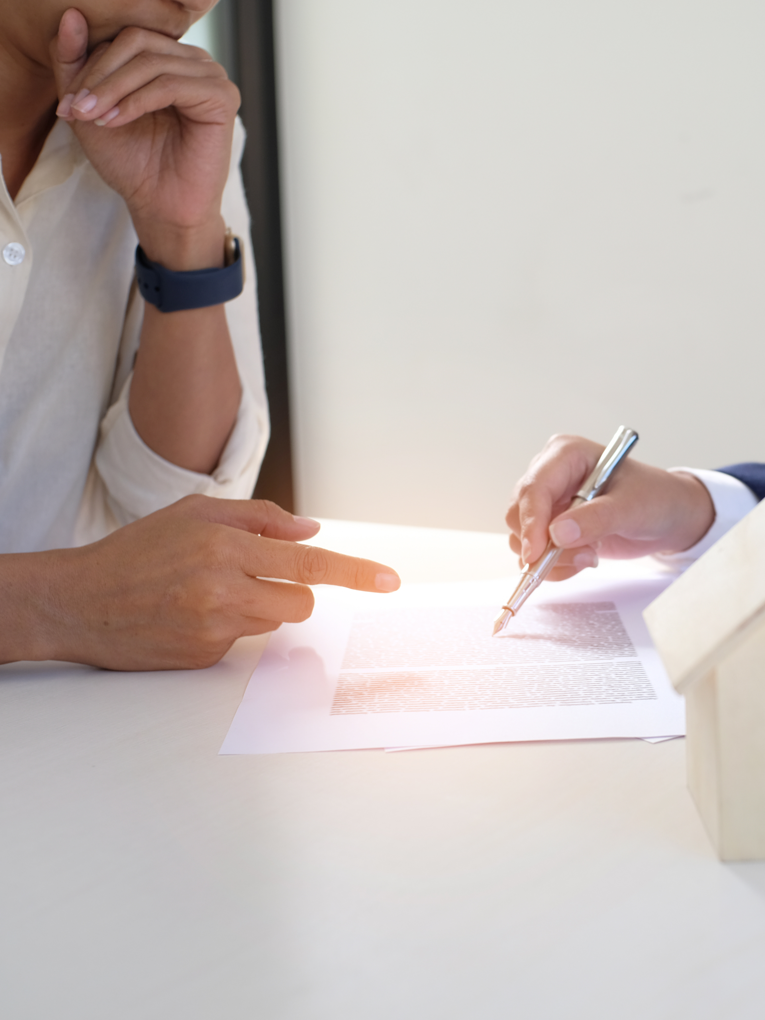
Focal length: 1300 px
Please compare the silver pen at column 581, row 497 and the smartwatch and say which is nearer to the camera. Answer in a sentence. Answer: Of the smartwatch and the silver pen at column 581, row 497, the one nearer the lens is the silver pen.
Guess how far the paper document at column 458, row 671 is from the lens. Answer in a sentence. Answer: As far as I can tell, the paper document at column 458, row 671 is 22.9 inches from the camera.
